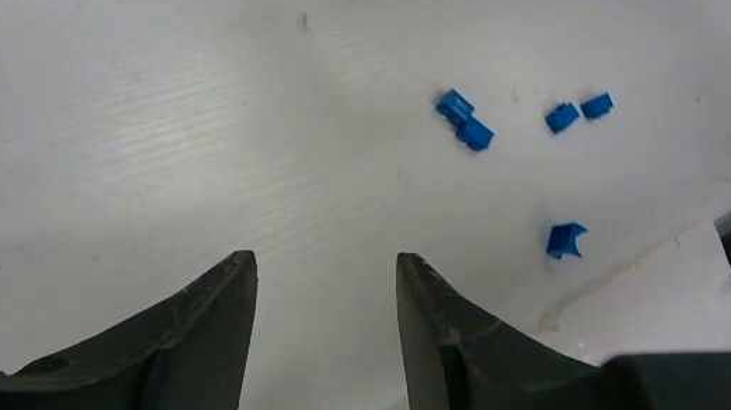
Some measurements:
tcp to the small blue brick @ 564,115 along the approach axis, how far
Answer in inches. Reply in plain English. -> Looking down the gripper's axis, the fingertips are behind the small blue brick @ 564,115 by 5.6 inches.
Can you confirm the small blue brick @ 564,115 lies to the right of the end effector? -> yes
